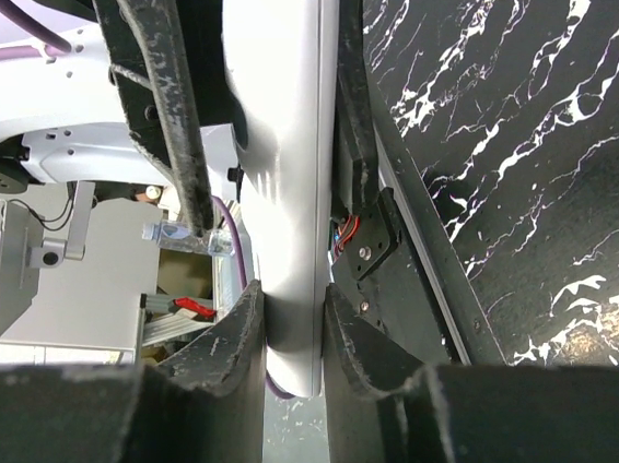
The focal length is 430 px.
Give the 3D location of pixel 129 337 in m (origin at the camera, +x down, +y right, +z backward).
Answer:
(0.554, -0.935, -2.196)

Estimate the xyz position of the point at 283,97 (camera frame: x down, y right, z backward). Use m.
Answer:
(-0.029, -0.006, -0.092)

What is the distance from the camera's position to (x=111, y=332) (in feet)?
7.101

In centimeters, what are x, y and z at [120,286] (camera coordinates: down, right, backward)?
(30.0, -102.5, -229.9)

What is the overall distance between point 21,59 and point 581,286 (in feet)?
1.288

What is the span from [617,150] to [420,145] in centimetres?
18.2

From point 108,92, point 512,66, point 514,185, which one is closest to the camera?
point 108,92

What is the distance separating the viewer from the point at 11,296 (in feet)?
1.971

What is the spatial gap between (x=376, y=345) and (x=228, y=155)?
34.4 cm

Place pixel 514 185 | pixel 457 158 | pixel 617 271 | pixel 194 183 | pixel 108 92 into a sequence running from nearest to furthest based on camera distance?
pixel 194 183 → pixel 617 271 → pixel 108 92 → pixel 514 185 → pixel 457 158

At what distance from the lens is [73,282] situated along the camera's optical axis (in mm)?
2188

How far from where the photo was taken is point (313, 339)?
0.411 ft

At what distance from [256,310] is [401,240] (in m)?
0.319

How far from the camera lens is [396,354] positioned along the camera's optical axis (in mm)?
84

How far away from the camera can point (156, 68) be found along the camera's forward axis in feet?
0.298

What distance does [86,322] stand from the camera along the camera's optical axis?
2128 mm

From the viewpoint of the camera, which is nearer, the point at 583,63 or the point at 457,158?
the point at 583,63

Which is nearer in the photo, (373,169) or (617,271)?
(373,169)

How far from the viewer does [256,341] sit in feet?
0.297

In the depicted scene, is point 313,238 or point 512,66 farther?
point 512,66

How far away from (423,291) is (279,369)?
0.875ft

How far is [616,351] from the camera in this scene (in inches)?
9.27
